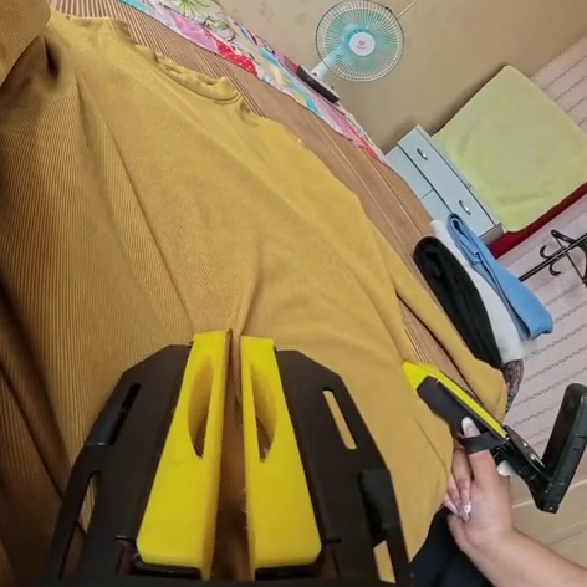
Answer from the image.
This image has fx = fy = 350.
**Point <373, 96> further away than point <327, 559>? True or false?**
True.

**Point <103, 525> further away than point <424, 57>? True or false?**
False.

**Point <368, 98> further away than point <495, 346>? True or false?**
True.

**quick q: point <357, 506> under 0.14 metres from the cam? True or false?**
True.

